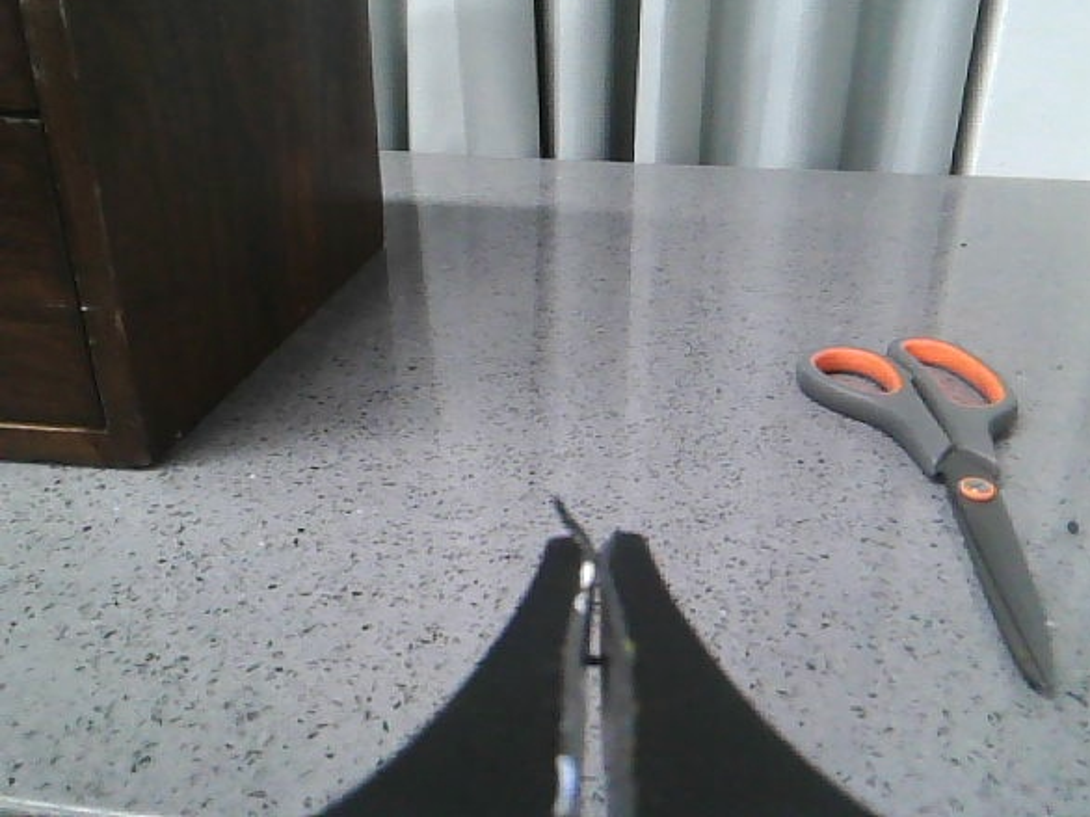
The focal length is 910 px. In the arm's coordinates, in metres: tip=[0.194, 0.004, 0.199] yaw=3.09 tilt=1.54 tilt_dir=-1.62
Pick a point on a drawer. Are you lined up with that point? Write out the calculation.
Drawer: pixel (19, 95)
Going straight down, the gripper lands: below the image
Gap right in the image ≈ -0.157 m
Gap up in the image ≈ 0.166 m
Image right, in the arm's axes = (cos(yaw), sin(yaw)) = (cos(3.09), sin(3.09)) = (-0.999, 0.052)
Image up, in the arm's axes = (-sin(yaw), cos(yaw)) = (-0.052, -0.999)
Move = gap right × image right + gap up × image up = -0.157 × (-0.999, 0.052) + 0.166 × (-0.052, -0.999) = (0.148, -0.174) m
Target = tip + move = (0.194, 0.004) + (0.148, -0.174) = (0.342, -0.170) m
Length of the move = √(0.148² + (-0.174)²) = 0.228 m
Lined up (within 0.02 m)? 0.228 ≥ 0.02, so no
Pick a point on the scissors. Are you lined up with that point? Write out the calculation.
Scissors: pixel (940, 399)
Going straight down, the gripper lands: below the image
Gap right in the image ≈ 0.126 m
Gap up in the image ≈ 0.214 m
Image right, in the arm's axes = (cos(yaw), sin(yaw)) = (cos(3.09), sin(3.09)) = (-0.999, 0.052)
Image up, in the arm's axes = (-sin(yaw), cos(yaw)) = (-0.052, -0.999)
Move = gap right × image right + gap up × image up = 0.126 × (-0.999, 0.052) + 0.214 × (-0.052, -0.999) = (-0.137, -0.207) m
Target = tip + move = (0.194, 0.004) + (-0.137, -0.207) = (0.057, -0.203) m
Length of the move = √((-0.137)² + (-0.207)²) = 0.248 m
Lined up (within 0.02 m)? 0.248 ≥ 0.02, so no
